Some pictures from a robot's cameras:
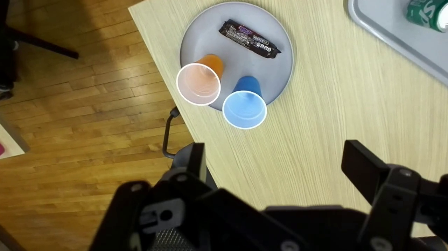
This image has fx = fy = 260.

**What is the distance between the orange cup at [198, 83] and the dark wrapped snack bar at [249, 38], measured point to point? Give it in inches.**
About 6.0 in

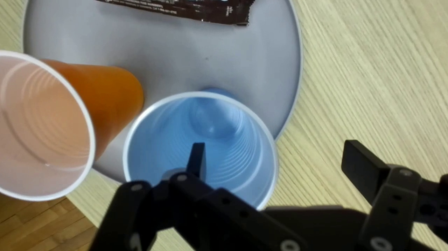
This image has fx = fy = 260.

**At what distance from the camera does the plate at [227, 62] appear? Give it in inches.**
About 9.9 in

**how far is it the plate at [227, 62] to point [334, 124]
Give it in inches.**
About 5.0 in

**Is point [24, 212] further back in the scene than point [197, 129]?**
Yes

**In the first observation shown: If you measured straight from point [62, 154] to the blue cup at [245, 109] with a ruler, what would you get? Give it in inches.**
About 80.8 in

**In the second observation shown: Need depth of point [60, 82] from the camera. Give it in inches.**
About 8.3 in

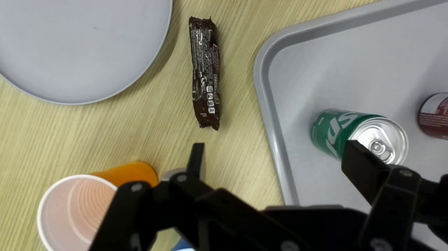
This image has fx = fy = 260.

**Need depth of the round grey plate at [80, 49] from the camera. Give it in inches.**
About 13.1 in

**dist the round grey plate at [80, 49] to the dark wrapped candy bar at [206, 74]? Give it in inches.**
About 6.8 in

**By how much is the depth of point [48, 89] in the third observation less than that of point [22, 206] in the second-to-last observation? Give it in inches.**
38.8 in

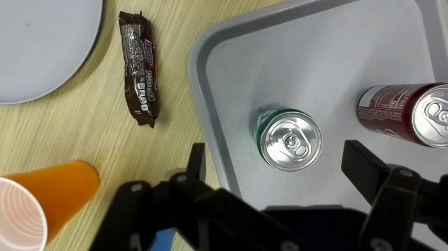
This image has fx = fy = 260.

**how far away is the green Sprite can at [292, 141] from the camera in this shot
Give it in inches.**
About 8.7 in

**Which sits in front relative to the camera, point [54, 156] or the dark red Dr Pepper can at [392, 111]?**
The dark red Dr Pepper can at [392, 111]

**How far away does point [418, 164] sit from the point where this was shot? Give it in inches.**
About 12.9 in

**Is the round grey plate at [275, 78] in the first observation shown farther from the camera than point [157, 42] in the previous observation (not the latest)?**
Yes

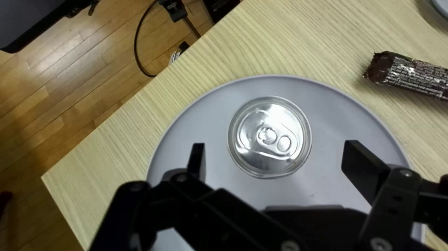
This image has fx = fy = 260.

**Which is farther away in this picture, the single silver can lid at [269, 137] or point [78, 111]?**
Point [78, 111]

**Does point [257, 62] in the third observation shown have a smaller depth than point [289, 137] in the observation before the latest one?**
No

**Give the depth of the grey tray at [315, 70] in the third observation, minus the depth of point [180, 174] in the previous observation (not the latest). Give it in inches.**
8.2 in

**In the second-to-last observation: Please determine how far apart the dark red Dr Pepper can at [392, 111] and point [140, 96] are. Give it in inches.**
About 10.4 in

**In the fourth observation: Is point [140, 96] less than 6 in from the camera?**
No

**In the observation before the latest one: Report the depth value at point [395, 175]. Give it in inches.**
About 4.6 in

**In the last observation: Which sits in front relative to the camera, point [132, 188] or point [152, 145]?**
Point [132, 188]

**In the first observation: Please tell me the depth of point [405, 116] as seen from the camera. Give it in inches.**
About 23.6 in

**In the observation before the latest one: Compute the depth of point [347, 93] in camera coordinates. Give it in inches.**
About 12.7 in

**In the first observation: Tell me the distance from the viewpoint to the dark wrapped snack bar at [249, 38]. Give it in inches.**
About 22.0 in

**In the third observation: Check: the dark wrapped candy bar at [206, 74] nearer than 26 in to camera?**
Yes

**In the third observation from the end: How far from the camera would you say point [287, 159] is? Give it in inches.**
About 13.3 in

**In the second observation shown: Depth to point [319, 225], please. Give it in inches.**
About 3.5 in

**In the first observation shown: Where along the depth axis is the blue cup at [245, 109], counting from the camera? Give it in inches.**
About 24.3 in

